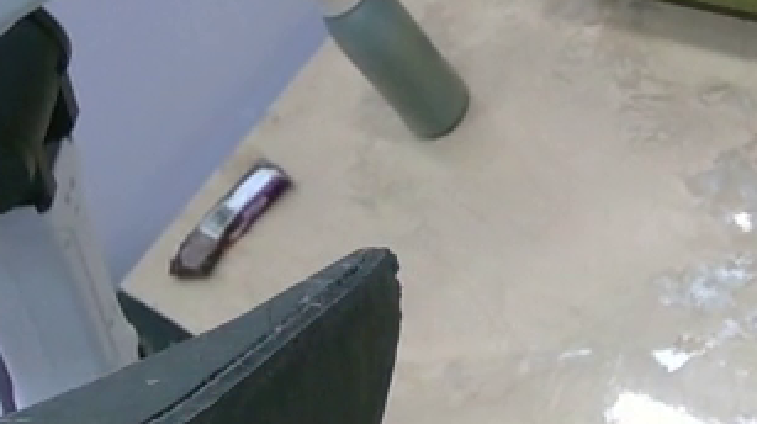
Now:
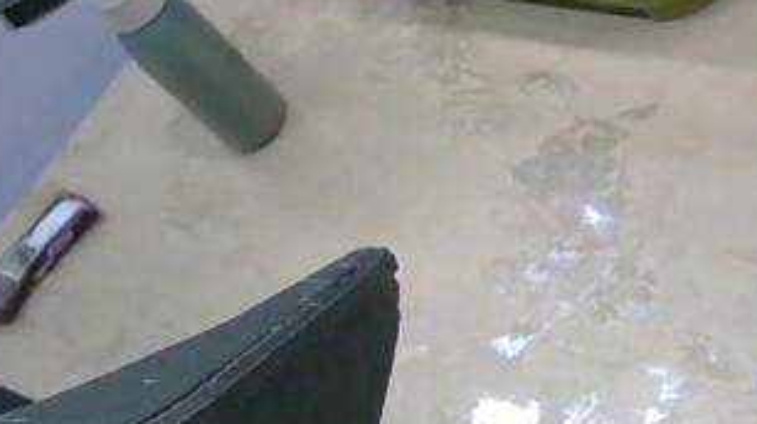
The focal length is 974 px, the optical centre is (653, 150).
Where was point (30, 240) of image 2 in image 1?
[230, 202]
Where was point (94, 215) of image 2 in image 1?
[287, 184]
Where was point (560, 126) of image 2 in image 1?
[738, 141]
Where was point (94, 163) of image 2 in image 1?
[290, 135]
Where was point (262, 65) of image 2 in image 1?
[449, 53]
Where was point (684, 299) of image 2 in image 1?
out of view
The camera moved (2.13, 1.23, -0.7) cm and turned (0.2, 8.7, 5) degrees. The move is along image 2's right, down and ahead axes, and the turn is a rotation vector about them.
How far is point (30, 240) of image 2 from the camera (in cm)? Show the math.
Same point in image 1: (230, 202)
Lens distortion: too large to triangulate
Depth ~ 78.8 cm
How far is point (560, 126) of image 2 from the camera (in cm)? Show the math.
Same point in image 1: (738, 141)
Lens distortion: small
Without the rotation = (738, 141) rotated by (-0.2, -8.7, -5) degrees = (589, 144)
Disparity in x = 589 - 560 = 29 px
Pixels from centre = 589 - 653 = -64 px
Depth = (focal length * move right - pixels from centre * move ahead) / disparity = (974 * 2.13 - (-64) * (-0.7)) / 29 = (2074.62 - 44.8) / 29 = 2029.82 / 29 = 70.0 cm
